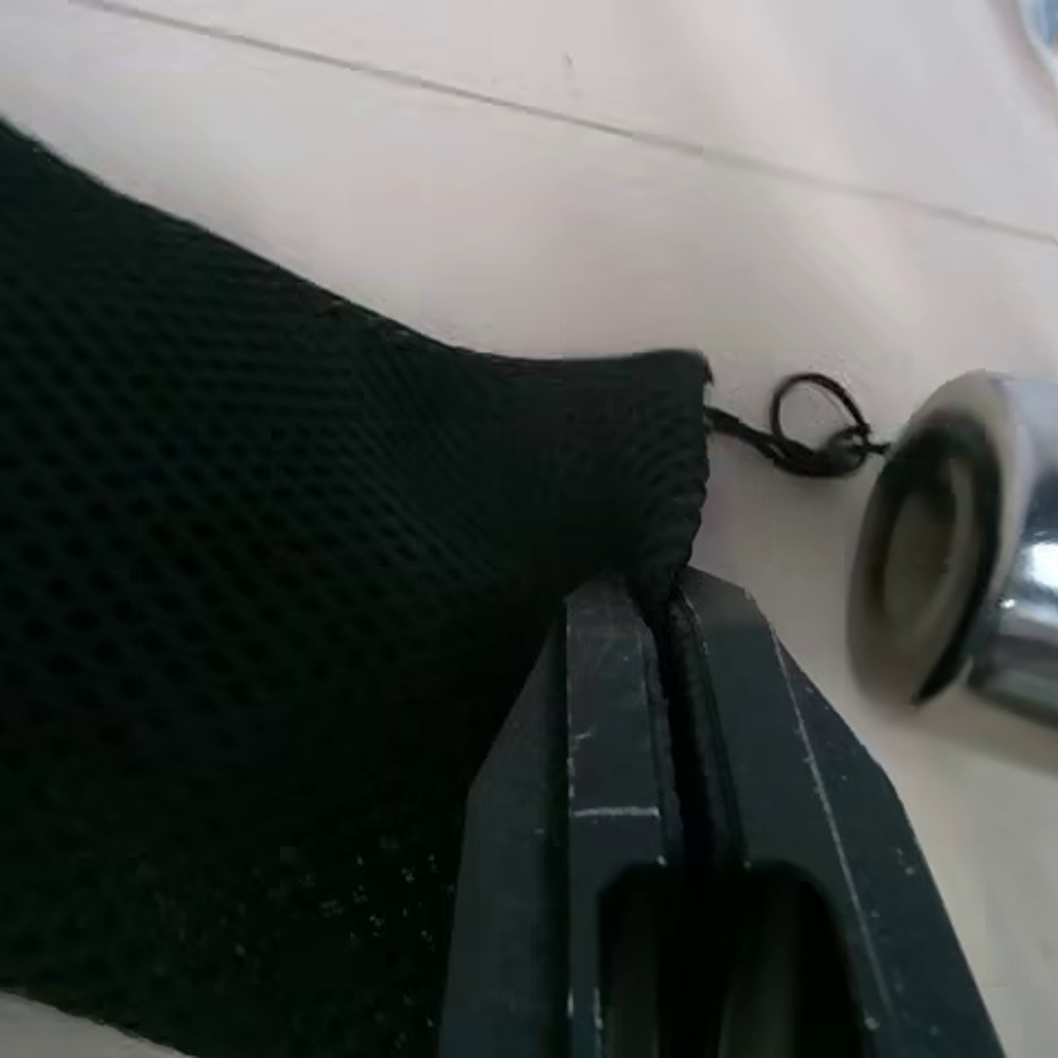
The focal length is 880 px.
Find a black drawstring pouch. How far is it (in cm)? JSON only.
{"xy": [232, 642], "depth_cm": 8.5}
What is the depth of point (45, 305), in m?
0.09
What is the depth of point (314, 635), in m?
0.09
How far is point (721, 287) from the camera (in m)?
0.19
